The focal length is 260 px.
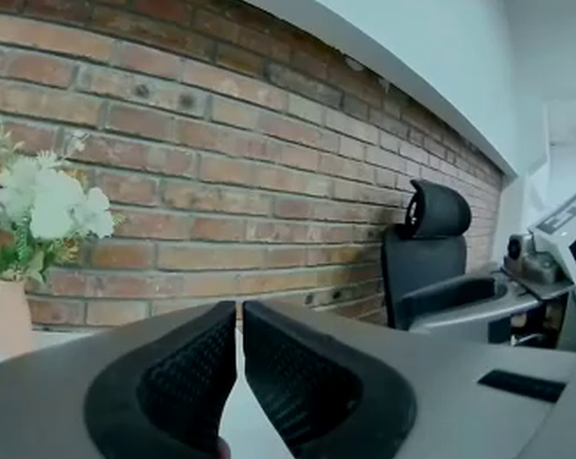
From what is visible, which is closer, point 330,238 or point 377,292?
point 330,238

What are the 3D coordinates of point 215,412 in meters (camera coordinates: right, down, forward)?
(-0.024, 0.070, 0.092)

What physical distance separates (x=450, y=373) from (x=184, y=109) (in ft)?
1.595

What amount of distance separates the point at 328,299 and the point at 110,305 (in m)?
0.551

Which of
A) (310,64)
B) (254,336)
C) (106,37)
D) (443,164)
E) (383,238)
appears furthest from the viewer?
(443,164)

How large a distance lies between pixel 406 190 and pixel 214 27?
79.7cm

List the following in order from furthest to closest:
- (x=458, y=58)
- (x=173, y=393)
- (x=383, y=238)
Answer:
(x=458, y=58), (x=383, y=238), (x=173, y=393)

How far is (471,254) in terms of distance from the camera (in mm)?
1594

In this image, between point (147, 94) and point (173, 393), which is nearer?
point (173, 393)

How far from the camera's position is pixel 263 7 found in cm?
41.3

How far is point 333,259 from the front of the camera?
2.433 feet

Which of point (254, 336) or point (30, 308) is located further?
point (30, 308)

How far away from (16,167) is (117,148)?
0.171 meters

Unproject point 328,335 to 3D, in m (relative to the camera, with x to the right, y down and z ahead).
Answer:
(0.013, 0.032, 0.081)

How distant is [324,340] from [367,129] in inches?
29.95

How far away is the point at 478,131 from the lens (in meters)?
1.017

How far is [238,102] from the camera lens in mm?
478

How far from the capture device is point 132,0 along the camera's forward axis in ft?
0.990

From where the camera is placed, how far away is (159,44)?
0.356 m

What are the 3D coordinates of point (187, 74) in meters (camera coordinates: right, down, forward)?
(-0.175, -0.278, 0.402)

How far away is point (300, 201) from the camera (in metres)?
0.627

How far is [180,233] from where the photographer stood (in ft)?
1.524

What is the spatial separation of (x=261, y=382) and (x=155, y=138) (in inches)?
16.71
